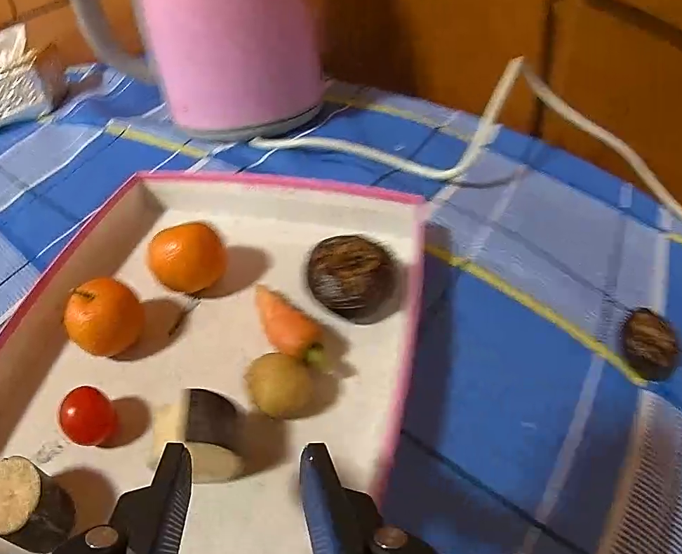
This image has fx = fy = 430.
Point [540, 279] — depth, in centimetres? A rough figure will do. Approx. 25 centimetres
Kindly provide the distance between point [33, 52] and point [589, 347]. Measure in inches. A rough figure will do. Approx. 30 inches
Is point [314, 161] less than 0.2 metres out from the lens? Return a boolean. False
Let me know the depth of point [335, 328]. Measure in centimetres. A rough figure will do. Approx. 21 centimetres
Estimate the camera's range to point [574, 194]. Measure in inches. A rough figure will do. Approx. 12 inches
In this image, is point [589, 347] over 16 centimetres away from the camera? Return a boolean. True
